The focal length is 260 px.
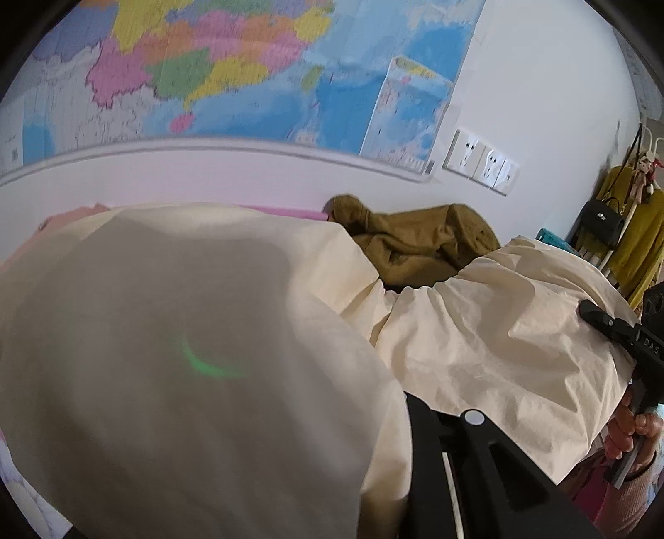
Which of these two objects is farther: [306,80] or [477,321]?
[306,80]

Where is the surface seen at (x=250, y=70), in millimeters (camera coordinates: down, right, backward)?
(-274, -105, -230)

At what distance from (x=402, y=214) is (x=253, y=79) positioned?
1.073ft

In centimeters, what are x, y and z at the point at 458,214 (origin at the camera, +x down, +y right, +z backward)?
(-12.6, 23.3, -42.1)

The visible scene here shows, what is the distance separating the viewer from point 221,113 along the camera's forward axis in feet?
0.852

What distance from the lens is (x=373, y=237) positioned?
0.359m

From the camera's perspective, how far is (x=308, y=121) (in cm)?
30.7

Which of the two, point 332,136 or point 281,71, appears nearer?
point 281,71

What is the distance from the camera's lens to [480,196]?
0.490m

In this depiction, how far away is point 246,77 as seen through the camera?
235mm

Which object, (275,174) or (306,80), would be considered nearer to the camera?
(306,80)

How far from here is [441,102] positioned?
1.068 feet

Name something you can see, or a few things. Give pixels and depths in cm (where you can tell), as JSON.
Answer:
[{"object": "black bag", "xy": [601, 219]}, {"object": "pink bed", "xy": [286, 212]}, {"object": "large cream garment", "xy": [477, 344], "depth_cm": 15.5}, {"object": "olive-brown garment", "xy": [419, 245], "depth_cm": 38.0}]

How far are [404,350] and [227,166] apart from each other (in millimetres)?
330

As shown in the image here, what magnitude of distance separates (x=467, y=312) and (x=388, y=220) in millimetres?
257

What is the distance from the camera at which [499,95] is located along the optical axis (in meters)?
0.322

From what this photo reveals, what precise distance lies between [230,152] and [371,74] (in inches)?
9.19

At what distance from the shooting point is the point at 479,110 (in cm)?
34.4
